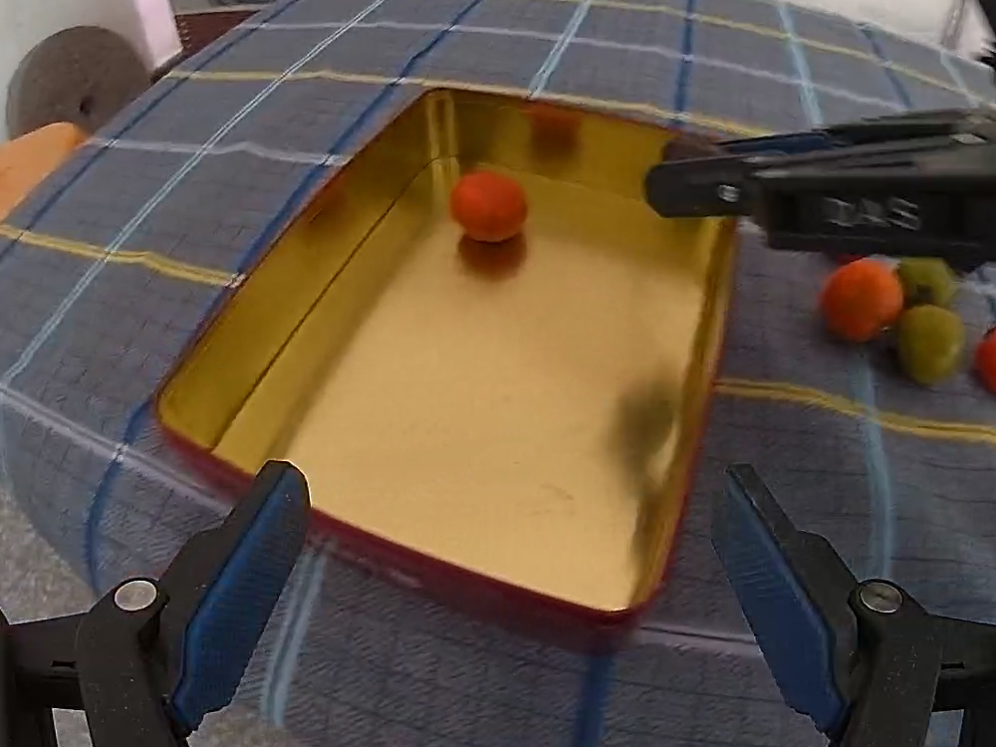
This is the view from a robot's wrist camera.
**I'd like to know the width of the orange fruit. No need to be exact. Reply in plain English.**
The real width of the orange fruit is roughly 39 mm.

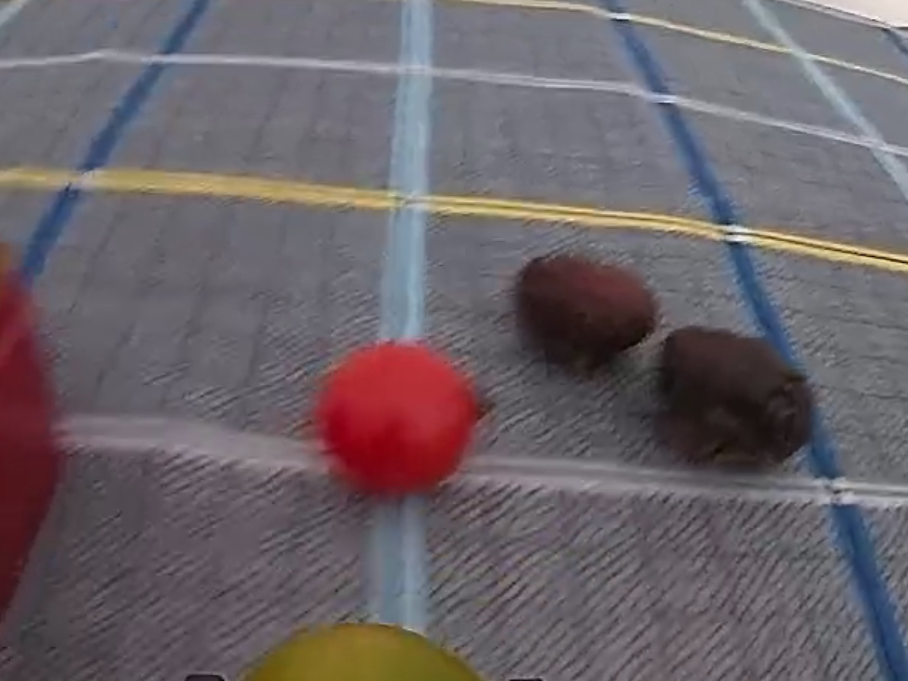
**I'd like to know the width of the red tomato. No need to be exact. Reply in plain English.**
The real width of the red tomato is roughly 32 mm.

